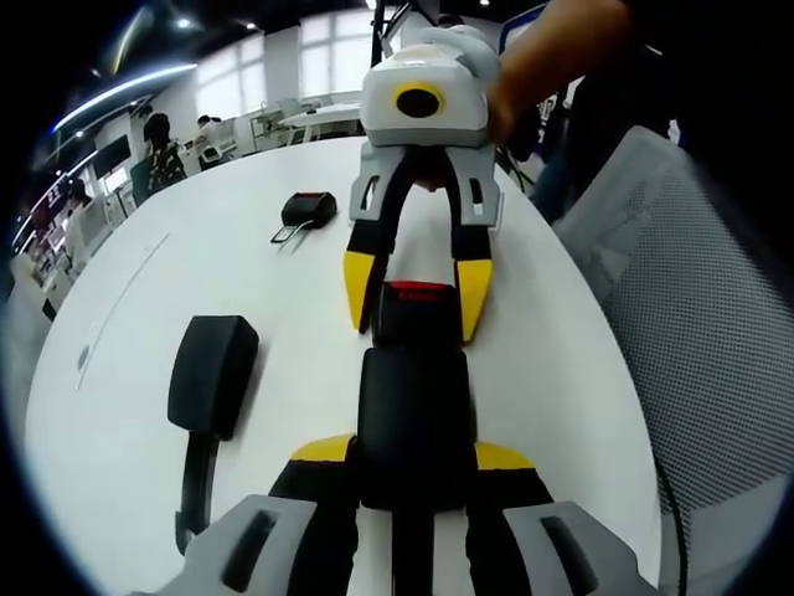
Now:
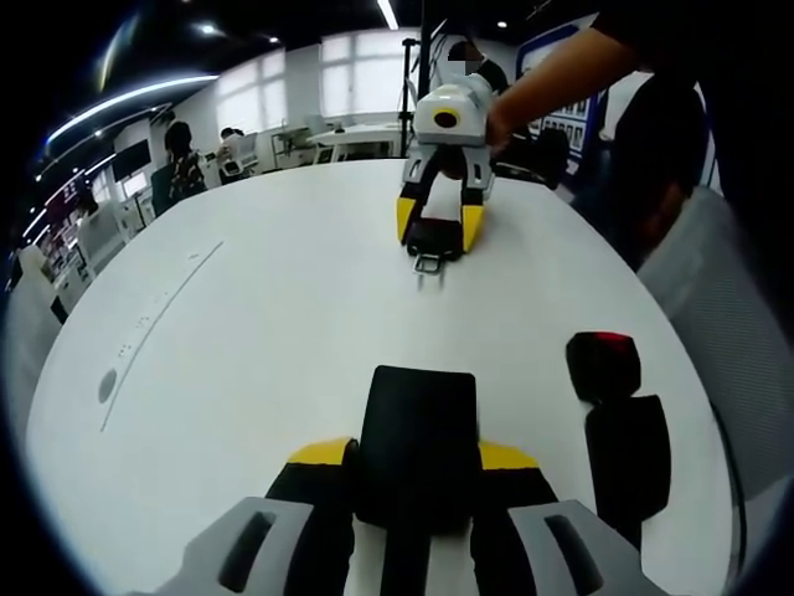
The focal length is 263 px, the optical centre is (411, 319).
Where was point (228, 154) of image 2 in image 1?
[207, 141]
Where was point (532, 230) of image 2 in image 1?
hidden
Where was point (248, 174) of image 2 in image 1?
[227, 158]
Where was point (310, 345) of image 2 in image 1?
[196, 303]
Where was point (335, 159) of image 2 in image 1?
[307, 139]
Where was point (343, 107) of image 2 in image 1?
[322, 87]
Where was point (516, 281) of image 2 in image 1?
hidden
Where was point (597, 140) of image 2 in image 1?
[561, 110]
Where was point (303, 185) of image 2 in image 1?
[246, 172]
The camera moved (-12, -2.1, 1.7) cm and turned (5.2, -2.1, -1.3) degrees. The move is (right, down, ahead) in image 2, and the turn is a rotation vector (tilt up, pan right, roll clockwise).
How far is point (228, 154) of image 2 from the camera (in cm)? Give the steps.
In image 1: (207, 141)
Lens distortion: too large to triangulate
Estimated depth: about 223.5 cm
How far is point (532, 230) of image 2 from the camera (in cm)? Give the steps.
In image 1: hidden, so can't triangulate
Estimated depth: about 30.6 cm
